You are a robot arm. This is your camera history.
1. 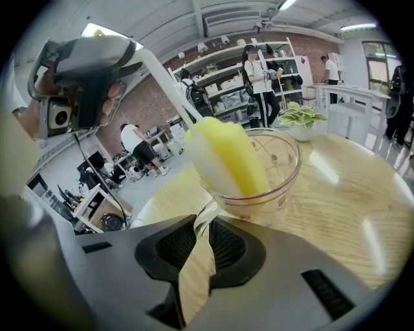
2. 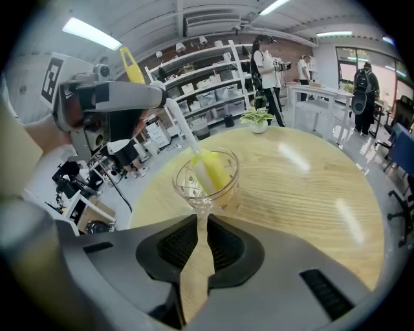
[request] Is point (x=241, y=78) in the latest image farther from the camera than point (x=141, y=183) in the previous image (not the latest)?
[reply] No
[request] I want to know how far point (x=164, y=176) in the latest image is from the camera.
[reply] About 1 ft
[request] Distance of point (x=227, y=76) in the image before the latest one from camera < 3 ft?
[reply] No
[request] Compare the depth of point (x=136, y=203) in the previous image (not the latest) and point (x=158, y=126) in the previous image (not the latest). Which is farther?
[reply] Point (x=158, y=126) in the previous image (not the latest)
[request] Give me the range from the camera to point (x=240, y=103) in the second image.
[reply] About 7 ft
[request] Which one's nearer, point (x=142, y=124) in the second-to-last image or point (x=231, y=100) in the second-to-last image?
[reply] Point (x=231, y=100) in the second-to-last image
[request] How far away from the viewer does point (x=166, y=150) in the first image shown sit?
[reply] About 9 ft
